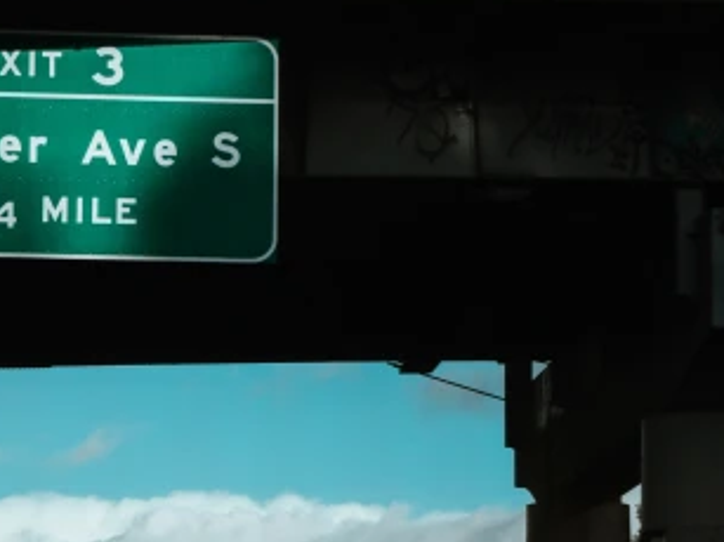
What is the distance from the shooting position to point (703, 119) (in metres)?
24.7

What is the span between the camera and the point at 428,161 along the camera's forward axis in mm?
23931

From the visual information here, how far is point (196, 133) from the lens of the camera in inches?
889

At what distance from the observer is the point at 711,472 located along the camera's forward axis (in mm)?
25694

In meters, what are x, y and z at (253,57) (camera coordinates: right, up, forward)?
(-1.01, 2.00, 22.90)

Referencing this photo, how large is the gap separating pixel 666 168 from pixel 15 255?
6692 mm

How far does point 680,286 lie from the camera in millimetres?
24757

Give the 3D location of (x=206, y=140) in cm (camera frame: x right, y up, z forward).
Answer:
(-143, 121, 2255)

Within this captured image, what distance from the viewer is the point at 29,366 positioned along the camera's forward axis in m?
33.5

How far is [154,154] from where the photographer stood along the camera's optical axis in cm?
2243

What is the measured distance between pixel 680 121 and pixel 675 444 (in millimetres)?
3476

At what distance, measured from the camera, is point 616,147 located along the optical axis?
2444 cm

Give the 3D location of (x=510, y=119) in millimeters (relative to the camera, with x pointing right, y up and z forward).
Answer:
(1452, 1494, 24246)

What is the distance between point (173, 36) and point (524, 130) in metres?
3.74

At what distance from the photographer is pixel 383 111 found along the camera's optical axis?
2402 centimetres
